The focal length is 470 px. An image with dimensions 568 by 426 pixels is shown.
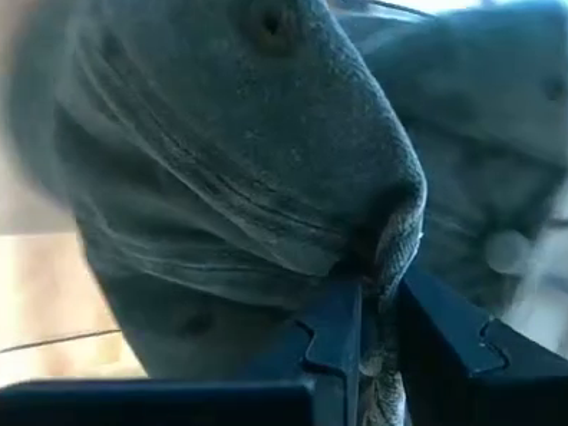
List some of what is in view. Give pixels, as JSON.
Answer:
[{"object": "grey hat", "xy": [228, 168]}]

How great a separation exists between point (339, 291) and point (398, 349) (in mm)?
21

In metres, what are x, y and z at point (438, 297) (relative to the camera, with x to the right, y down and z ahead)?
(0.028, 0.015, 0.082)

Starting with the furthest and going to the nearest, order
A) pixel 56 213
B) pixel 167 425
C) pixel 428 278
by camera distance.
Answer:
pixel 56 213 > pixel 428 278 > pixel 167 425

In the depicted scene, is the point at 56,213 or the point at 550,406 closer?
the point at 550,406

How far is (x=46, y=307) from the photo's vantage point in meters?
0.29

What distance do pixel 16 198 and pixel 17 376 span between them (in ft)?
0.39

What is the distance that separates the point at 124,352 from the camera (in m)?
0.34

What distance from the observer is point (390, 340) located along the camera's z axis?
0.09 meters

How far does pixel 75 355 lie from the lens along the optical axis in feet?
1.03

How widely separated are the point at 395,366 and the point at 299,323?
1.22 inches

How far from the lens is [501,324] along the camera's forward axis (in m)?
0.07

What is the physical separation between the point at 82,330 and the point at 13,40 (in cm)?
17.6

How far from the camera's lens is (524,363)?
0.06 meters

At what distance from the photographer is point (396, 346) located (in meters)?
0.09

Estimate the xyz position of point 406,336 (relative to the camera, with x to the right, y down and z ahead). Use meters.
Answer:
(0.023, 0.023, 0.087)

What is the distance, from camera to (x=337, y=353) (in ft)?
0.21

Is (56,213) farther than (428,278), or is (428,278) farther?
(56,213)
